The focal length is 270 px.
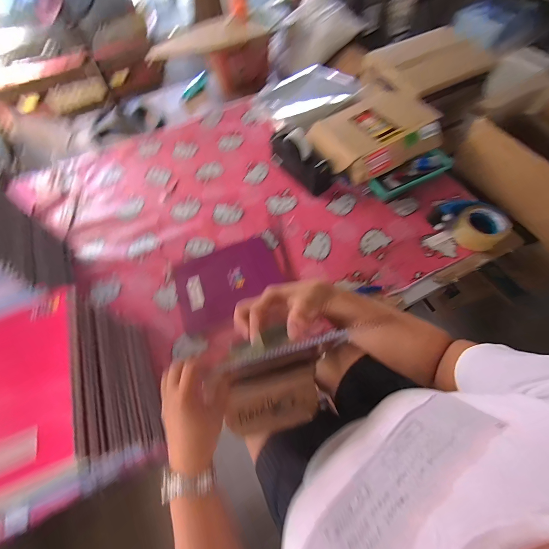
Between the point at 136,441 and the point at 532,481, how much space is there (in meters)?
0.49

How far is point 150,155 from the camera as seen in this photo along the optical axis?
88.9 cm

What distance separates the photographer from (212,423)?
33.6 cm

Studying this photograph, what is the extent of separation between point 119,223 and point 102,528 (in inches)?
42.60

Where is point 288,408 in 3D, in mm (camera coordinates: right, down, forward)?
(27, 256, 517)

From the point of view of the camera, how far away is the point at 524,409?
22.0 centimetres

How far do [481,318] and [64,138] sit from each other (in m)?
2.15

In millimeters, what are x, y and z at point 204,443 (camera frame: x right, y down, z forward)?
(-83, 200, 321)

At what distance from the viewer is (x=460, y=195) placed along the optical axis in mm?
752

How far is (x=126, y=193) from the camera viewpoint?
2.660ft

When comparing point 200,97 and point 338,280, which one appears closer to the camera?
point 338,280

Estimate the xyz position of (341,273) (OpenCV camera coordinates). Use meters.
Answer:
(0.165, -0.003, 0.673)

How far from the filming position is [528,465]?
0.19 m

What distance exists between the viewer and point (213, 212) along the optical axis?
2.504ft

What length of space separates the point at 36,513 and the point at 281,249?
69.1 cm

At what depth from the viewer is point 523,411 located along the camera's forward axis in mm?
219

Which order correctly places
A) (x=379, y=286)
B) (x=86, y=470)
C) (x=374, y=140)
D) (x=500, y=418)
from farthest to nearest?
(x=374, y=140)
(x=379, y=286)
(x=86, y=470)
(x=500, y=418)

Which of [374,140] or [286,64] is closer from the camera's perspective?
[374,140]

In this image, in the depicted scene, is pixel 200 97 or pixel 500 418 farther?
pixel 200 97

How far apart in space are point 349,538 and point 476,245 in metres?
0.65

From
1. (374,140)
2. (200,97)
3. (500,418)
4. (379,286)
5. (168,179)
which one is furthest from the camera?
(200,97)

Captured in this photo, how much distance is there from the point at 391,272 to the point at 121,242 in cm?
70.2

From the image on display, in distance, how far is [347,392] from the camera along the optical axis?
63.2 cm
